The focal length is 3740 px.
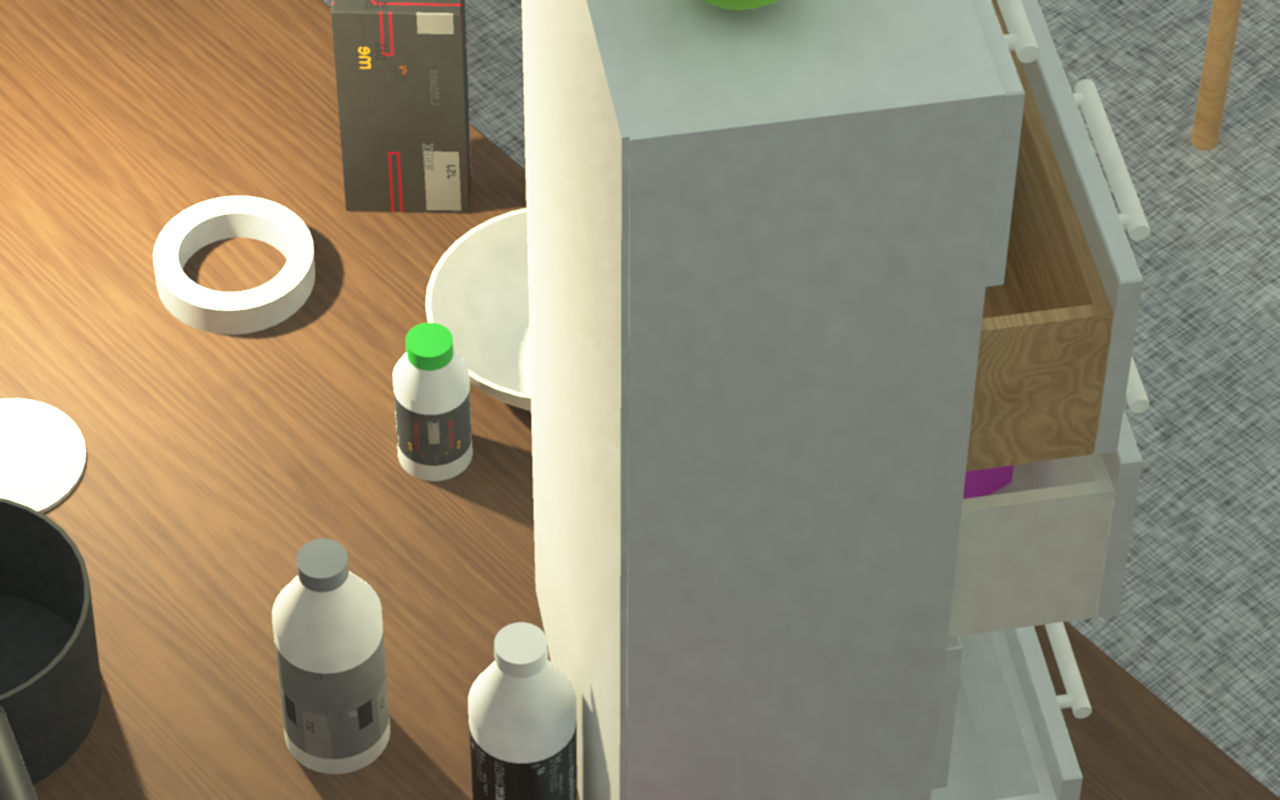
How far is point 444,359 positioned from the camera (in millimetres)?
2367

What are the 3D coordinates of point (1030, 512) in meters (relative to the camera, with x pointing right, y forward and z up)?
(0.202, 1.930, -0.058)

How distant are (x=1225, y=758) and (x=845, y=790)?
330 millimetres

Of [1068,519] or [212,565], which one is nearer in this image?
[1068,519]

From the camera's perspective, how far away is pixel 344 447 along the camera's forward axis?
245.3 centimetres

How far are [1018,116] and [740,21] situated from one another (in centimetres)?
13.5

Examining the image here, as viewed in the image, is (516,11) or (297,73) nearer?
(297,73)

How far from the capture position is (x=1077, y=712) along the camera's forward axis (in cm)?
222.1

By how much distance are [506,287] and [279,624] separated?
0.412 meters

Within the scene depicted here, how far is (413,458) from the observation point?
2.423 meters

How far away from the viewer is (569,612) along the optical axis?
2179mm

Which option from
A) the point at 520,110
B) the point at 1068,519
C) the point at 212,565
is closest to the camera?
the point at 1068,519

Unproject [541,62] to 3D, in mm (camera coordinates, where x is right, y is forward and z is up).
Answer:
(-51, 1949, 176)

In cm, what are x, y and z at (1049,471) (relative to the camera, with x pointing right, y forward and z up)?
(22.3, 203.3, -3.9)

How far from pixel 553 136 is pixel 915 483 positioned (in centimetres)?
26.3

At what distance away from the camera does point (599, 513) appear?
1954 millimetres

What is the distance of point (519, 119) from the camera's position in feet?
12.598

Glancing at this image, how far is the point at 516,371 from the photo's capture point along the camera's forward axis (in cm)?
249.4

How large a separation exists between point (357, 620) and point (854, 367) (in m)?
0.492

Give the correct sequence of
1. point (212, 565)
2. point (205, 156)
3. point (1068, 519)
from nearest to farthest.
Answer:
1. point (1068, 519)
2. point (212, 565)
3. point (205, 156)

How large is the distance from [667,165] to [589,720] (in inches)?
21.56

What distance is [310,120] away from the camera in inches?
104.78
